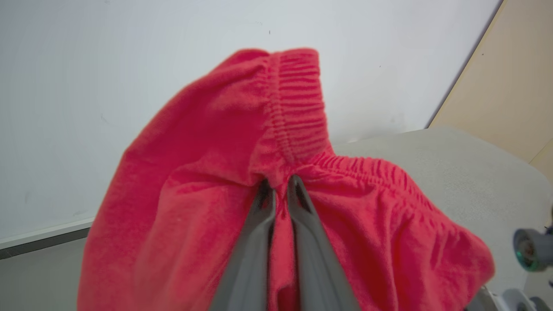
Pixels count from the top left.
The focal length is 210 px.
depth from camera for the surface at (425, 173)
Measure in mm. 578
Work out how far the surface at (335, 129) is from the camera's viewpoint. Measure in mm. 964
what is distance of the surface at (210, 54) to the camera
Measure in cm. 52.7
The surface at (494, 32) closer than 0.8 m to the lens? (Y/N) N
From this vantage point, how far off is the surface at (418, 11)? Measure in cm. 80.2
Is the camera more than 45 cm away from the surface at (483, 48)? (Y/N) Y
